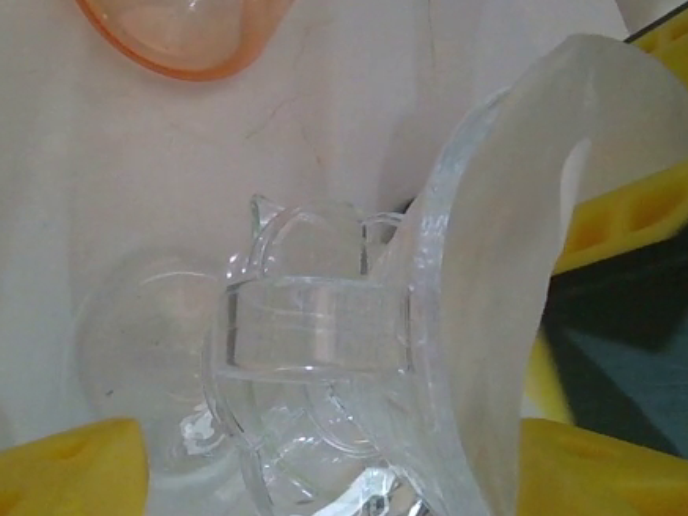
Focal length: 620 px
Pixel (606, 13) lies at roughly 591 mm from the camera.
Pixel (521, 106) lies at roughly 104 mm from the camera.
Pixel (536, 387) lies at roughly 114 mm from the camera.
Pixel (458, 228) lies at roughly 96 mm from the camera.
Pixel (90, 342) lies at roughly 238 mm from the camera.
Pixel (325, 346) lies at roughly 95 mm from the camera.
